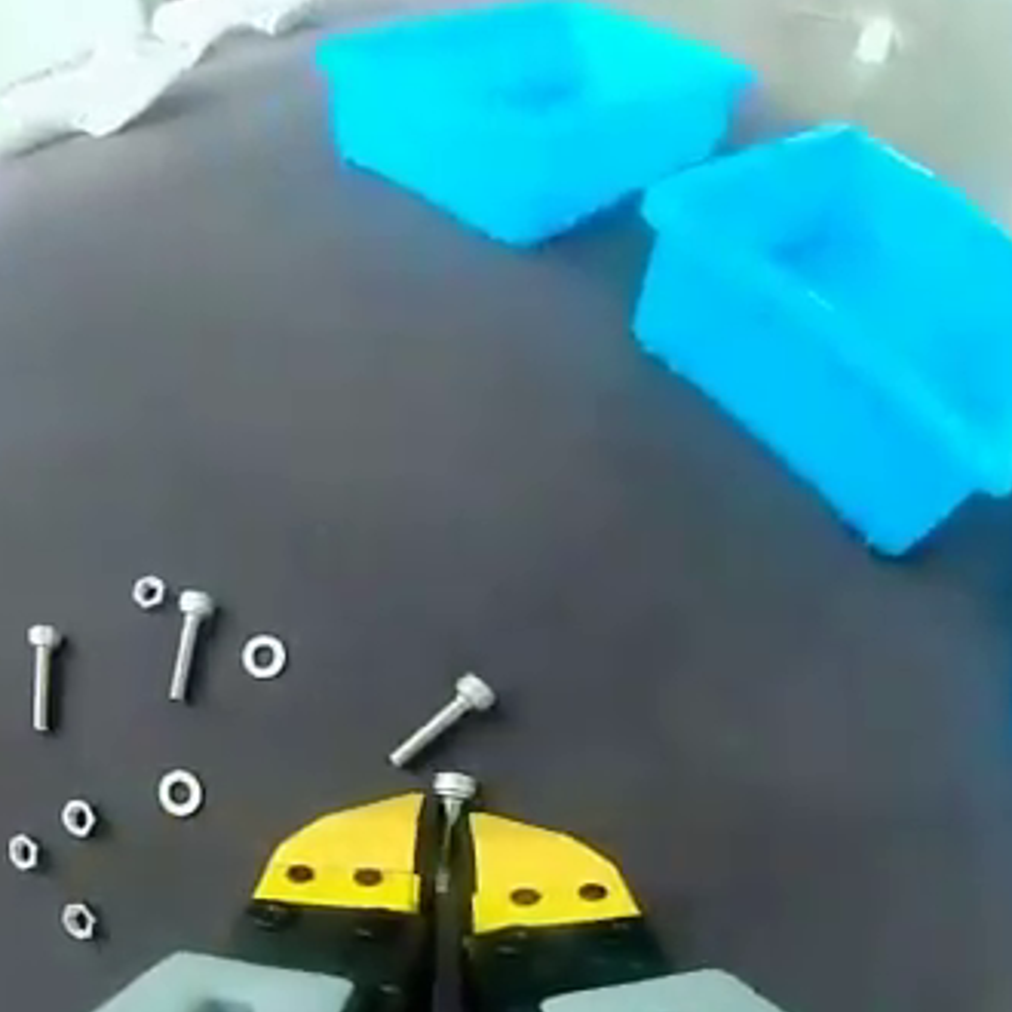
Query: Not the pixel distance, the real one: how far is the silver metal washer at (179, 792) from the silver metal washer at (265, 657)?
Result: 0.036 m
